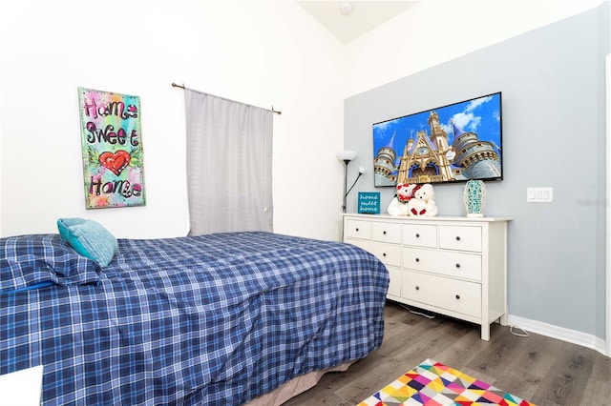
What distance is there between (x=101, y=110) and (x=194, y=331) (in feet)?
5.71

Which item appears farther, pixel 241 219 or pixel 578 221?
pixel 241 219

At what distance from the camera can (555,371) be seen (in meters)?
1.67

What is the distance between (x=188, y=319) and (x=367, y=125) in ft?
9.75

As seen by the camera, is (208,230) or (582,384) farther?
(208,230)

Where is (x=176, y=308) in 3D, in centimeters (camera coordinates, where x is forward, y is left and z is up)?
(106, 47, -38)

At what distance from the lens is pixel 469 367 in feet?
5.67

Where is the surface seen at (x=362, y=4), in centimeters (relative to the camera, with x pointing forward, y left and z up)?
(307, -59, 207)

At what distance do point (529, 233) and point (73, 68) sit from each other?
135 inches

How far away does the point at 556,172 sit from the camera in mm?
2139

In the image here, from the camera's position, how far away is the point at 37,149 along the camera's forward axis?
182 centimetres

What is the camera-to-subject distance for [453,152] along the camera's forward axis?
2650mm

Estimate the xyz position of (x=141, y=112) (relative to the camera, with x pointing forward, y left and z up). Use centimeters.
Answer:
(220, 122, 67)

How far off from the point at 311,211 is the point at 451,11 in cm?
237

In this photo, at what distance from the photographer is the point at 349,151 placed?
353cm

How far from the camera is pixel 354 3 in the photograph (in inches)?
121

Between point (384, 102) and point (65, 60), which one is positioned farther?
point (384, 102)

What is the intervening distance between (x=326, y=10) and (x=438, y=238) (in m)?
2.67

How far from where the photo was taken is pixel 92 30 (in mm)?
1991

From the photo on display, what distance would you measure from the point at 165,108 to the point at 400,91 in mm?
2296

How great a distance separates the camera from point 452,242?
230 centimetres

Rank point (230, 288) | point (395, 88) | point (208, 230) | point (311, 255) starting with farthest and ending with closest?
point (395, 88), point (208, 230), point (311, 255), point (230, 288)

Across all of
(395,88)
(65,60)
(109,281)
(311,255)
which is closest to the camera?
(109,281)
